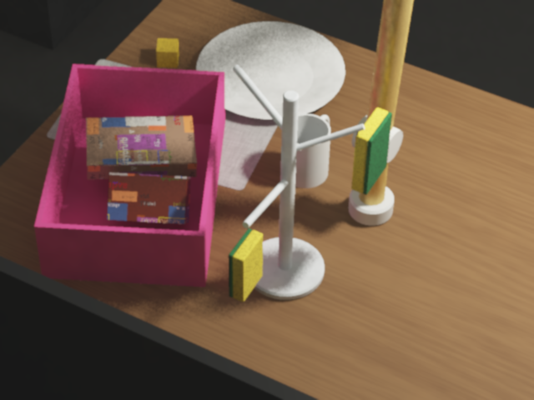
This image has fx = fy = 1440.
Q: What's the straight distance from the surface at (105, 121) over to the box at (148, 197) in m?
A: 0.19
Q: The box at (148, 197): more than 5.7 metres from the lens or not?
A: no
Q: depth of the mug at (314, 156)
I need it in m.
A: 2.38
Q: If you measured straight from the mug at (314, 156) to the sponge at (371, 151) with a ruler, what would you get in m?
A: 0.29
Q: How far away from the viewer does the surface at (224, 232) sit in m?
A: 2.35
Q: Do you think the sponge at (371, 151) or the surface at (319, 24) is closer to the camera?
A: sponge at (371, 151)
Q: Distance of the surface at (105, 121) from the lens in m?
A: 2.41
